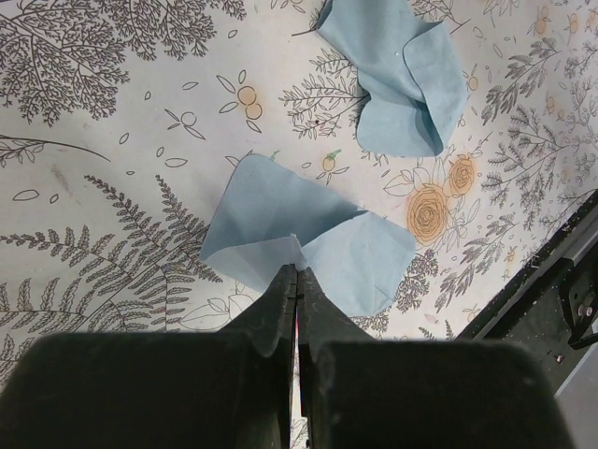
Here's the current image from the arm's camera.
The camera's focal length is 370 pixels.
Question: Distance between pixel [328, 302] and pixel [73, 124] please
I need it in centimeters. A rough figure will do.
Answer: 13 centimeters.

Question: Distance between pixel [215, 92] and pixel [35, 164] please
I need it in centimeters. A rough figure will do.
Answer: 8 centimeters.

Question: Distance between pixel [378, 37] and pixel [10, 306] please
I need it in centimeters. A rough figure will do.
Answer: 22 centimeters.

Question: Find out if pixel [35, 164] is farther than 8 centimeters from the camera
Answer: Yes.

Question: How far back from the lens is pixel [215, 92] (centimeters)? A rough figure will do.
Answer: 17 centimeters.

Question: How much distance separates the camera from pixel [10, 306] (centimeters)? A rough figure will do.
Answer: 15 centimeters.

